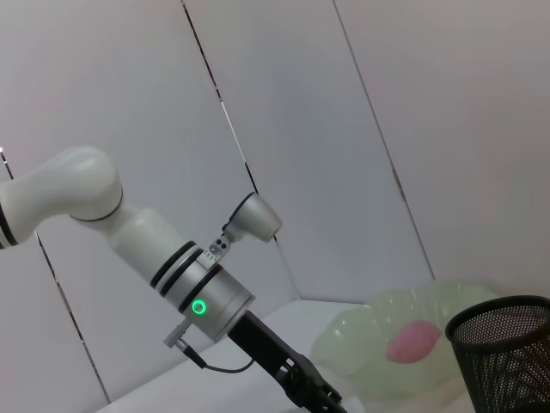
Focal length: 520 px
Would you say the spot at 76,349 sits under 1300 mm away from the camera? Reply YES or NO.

YES

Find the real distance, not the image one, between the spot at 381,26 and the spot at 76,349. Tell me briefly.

Estimated: 712 mm.

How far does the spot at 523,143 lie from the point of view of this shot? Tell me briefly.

539 mm.

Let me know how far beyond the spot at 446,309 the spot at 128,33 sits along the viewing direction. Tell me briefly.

Roughly 306 mm farther from the camera.

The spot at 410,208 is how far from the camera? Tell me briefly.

The depth is 710 mm.

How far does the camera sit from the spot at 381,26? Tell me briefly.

I'd say 637 mm.

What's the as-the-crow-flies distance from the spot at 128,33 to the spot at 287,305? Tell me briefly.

Looks like 602 mm.

